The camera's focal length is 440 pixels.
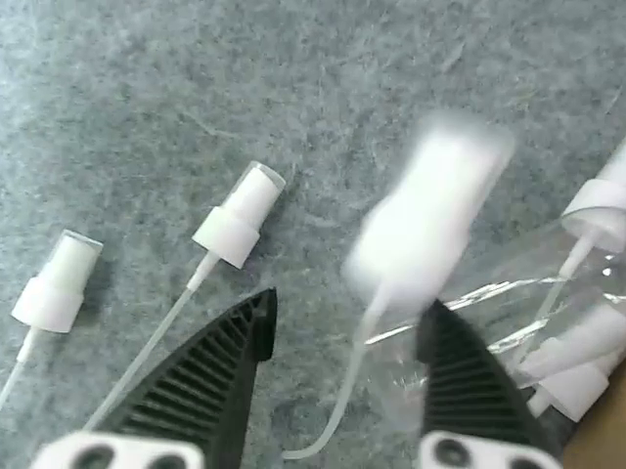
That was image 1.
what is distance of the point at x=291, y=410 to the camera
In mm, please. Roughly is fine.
About 176 mm.
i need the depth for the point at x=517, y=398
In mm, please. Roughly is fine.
That's 91 mm.
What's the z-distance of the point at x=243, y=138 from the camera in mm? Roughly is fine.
About 208 mm from the camera.
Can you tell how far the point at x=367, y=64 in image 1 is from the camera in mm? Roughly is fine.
208 mm, roughly.
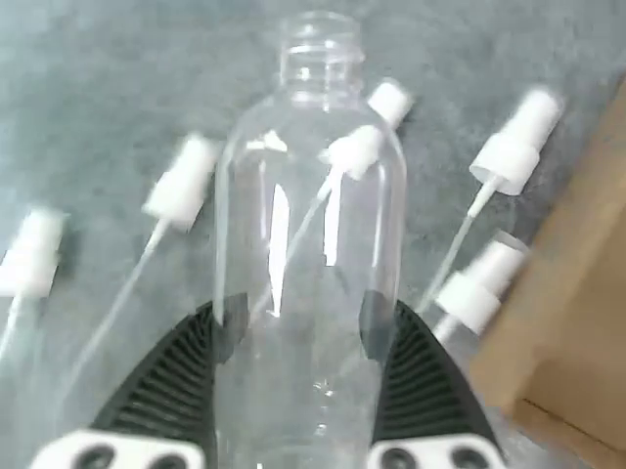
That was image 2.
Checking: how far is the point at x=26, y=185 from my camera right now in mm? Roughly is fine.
About 228 mm.
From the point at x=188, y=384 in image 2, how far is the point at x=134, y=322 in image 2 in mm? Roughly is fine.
They're about 139 mm apart.
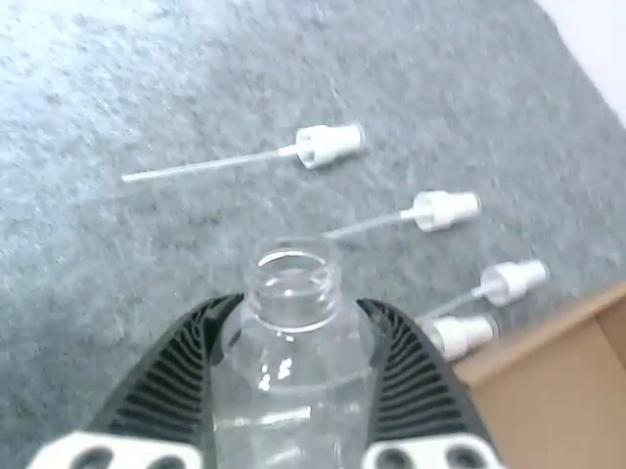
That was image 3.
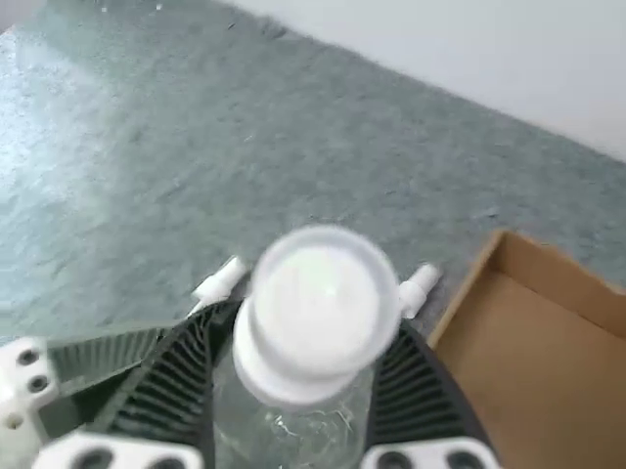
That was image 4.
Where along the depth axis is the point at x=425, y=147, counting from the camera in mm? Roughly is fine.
That's 515 mm.
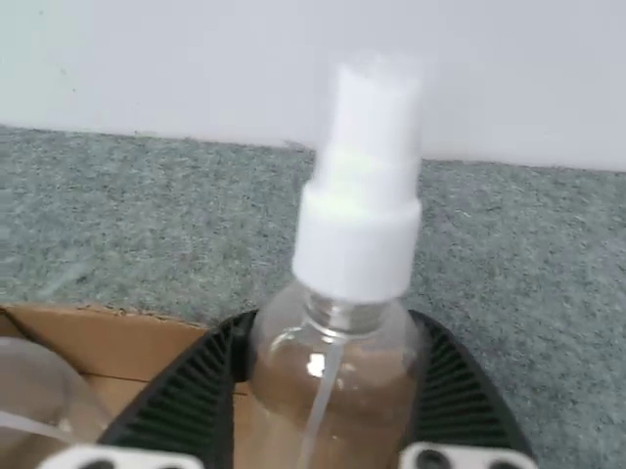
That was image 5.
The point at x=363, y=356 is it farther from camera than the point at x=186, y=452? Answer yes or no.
yes
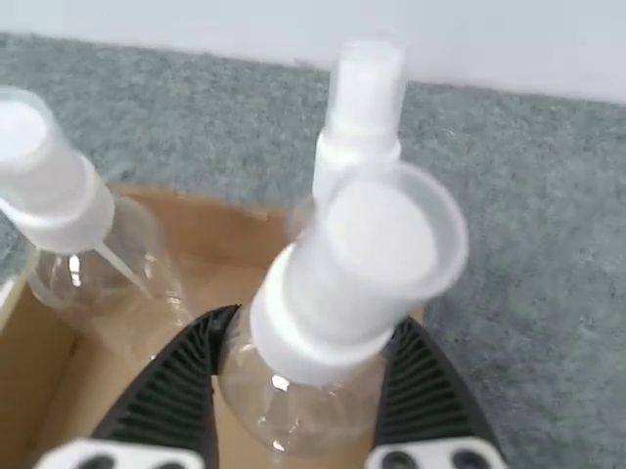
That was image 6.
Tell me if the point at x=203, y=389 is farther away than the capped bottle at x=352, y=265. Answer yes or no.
yes
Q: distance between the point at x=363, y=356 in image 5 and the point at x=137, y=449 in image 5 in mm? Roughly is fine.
I get 51 mm.
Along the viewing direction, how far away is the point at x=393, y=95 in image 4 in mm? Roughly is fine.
Close to 554 mm.
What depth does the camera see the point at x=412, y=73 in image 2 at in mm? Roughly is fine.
Roughly 208 mm from the viewpoint.
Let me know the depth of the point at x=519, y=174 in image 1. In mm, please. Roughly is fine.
Roughly 187 mm.
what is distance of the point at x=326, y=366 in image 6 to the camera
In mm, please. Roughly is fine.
90 mm from the camera.
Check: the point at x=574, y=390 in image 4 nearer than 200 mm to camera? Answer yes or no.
no
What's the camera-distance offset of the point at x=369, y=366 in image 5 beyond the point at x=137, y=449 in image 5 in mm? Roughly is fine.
Approximately 27 mm.
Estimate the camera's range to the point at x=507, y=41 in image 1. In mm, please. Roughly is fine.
Roughly 201 mm from the viewpoint.
